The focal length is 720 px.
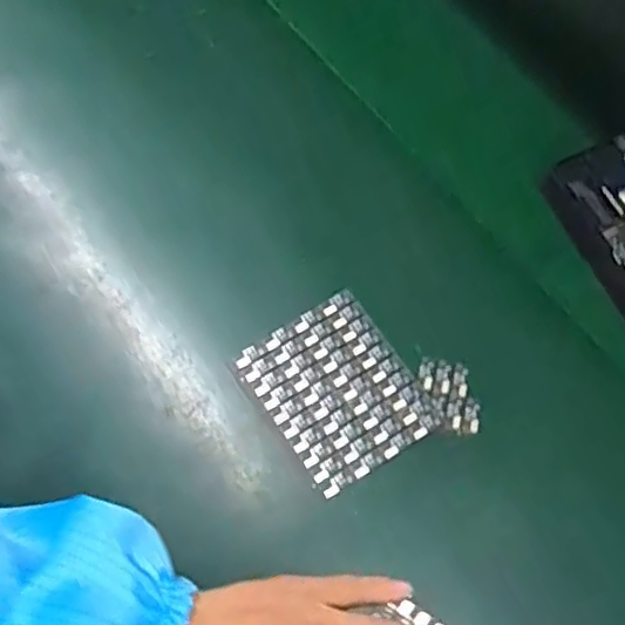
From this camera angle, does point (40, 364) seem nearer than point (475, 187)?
Yes

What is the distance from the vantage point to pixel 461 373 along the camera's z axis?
0.41 meters

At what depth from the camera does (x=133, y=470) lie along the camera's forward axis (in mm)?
389

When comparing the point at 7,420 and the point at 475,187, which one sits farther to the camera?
the point at 475,187

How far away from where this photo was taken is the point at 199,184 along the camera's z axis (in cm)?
59.1

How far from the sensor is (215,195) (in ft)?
1.96

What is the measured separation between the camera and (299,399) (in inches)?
15.82

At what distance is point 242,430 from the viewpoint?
0.40 metres

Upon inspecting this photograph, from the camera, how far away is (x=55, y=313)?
1.418 feet

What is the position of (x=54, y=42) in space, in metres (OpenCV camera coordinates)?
(-0.188, -0.190, 0.575)

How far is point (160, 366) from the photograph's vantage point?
41.6cm

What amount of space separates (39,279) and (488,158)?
36.2 cm

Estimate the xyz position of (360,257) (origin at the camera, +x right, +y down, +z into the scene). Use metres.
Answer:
(0.041, -0.042, 0.624)

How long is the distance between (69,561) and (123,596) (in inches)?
1.04

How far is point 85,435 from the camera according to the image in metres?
0.40

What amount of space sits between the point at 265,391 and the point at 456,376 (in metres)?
0.11

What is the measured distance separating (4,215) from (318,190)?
244mm

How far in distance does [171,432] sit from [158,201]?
24.4 centimetres

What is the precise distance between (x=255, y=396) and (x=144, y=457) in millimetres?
69

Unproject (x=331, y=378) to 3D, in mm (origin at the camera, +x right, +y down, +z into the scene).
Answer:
(11, 40, 407)
